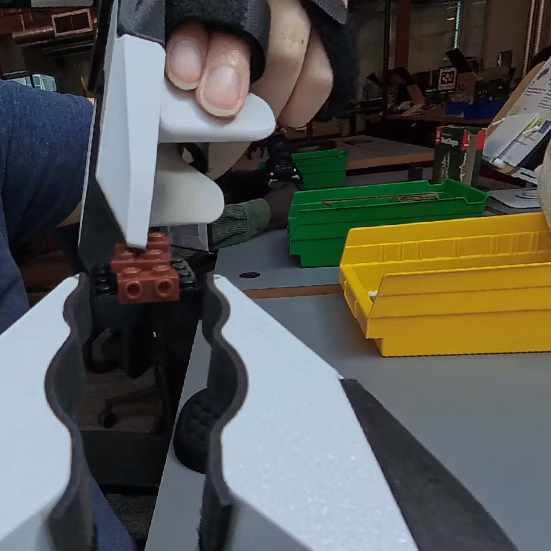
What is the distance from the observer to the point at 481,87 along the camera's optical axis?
434.7cm

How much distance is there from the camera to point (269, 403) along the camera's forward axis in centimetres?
8.9

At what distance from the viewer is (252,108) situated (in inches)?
7.03

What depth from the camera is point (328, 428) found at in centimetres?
8.5

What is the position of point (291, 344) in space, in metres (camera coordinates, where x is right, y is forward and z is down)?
(0.002, 0.106, 0.015)

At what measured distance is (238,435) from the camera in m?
0.080

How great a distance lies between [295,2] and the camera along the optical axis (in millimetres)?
205

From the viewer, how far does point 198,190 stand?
20.8cm

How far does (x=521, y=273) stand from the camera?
557 mm

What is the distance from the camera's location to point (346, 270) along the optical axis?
28.86 inches
